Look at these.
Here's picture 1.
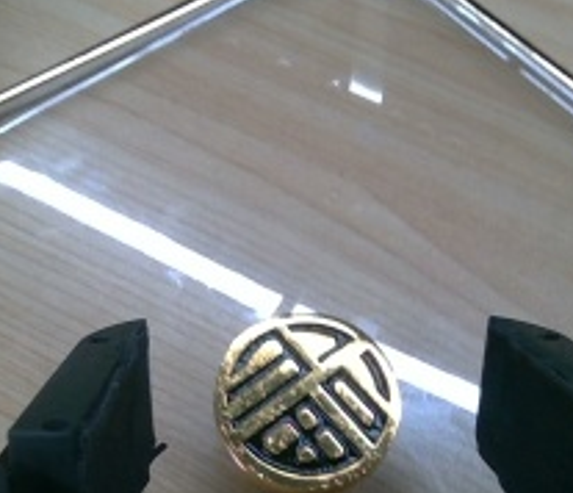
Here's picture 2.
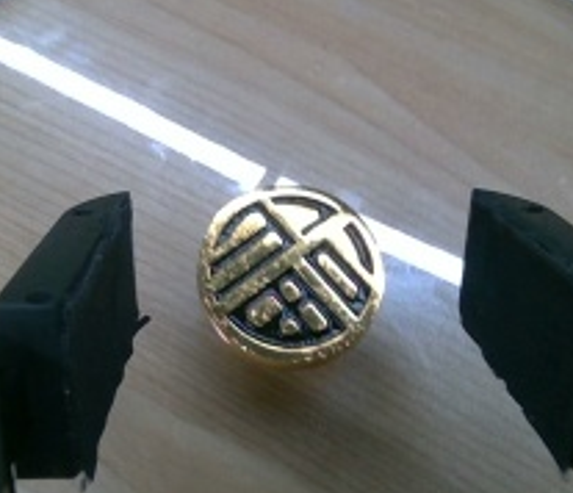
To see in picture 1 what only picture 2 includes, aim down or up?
down

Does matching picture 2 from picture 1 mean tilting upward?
no

